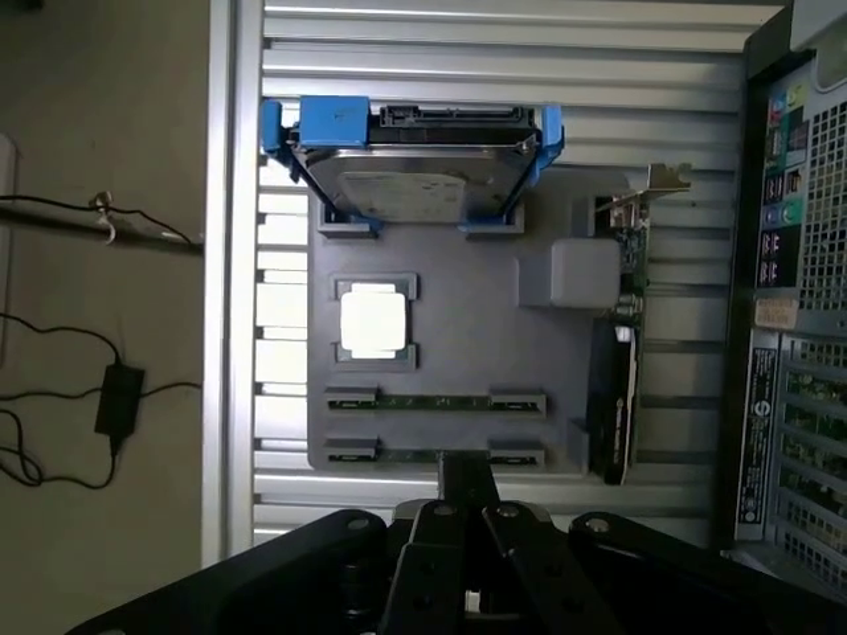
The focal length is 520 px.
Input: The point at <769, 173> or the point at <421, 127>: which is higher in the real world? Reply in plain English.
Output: Of the point at <769, 173> and the point at <421, 127>, the point at <421, 127> is higher.
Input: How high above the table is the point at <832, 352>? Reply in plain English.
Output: The point at <832, 352> is 0.063 meters above the table.
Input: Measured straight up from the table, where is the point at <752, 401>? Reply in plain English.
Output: The point at <752, 401> is 0.018 meters above the table.
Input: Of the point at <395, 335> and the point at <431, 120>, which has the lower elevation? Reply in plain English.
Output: Of the point at <395, 335> and the point at <431, 120>, the point at <395, 335> is lower.
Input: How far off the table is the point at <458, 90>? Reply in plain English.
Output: Measured up from the table, the point at <458, 90> is at 0.000 meters.
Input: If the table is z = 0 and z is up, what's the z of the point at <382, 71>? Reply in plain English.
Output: Relative to the table, the height of the point at <382, 71> is 0.000 meters.
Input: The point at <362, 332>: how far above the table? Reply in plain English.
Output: Measured up from the table, the point at <362, 332> is at 0.022 meters.
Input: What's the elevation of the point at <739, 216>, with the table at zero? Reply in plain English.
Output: The point at <739, 216> is 0.018 meters above the table.
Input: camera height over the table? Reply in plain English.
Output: The camera is 0.363 meters above the table.
